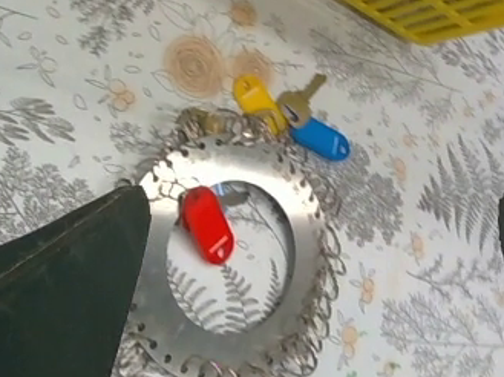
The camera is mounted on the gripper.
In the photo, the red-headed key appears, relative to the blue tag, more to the left.
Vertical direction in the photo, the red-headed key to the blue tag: up.
